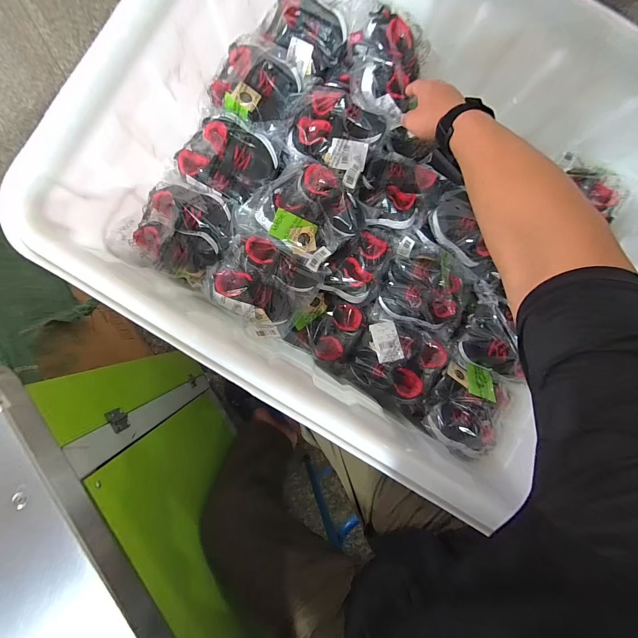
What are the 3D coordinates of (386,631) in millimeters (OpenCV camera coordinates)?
(84, 395, 401)

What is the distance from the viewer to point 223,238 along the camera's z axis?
565 mm

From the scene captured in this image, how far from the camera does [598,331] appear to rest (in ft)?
0.652

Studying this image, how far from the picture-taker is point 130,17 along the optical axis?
0.411 metres

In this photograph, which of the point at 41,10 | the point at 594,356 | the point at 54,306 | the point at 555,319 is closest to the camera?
the point at 594,356

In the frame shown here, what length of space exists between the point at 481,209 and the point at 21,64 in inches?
64.07

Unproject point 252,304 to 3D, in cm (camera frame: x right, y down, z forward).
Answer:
(-11.8, -2.7, 52.6)

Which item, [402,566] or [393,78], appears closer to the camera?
[402,566]

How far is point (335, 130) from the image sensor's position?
533mm

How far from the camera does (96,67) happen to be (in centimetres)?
40.8

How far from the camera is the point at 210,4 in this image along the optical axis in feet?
1.578

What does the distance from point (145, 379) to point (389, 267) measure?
0.620 metres

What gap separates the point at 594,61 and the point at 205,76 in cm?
65.8

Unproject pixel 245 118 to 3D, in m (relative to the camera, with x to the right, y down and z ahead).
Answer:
(-0.142, -0.385, 0.559)

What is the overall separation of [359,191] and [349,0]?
1.114 ft

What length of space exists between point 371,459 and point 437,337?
31.9 cm

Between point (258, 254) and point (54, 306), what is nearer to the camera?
point (258, 254)

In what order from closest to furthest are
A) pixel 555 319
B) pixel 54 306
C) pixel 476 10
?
pixel 555 319, pixel 476 10, pixel 54 306

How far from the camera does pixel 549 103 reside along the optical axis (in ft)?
1.815

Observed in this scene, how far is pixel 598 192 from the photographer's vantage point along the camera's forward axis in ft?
1.943

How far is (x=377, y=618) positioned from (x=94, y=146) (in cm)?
78.6

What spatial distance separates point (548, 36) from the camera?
0.477 meters

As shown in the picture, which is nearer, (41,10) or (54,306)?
(54,306)
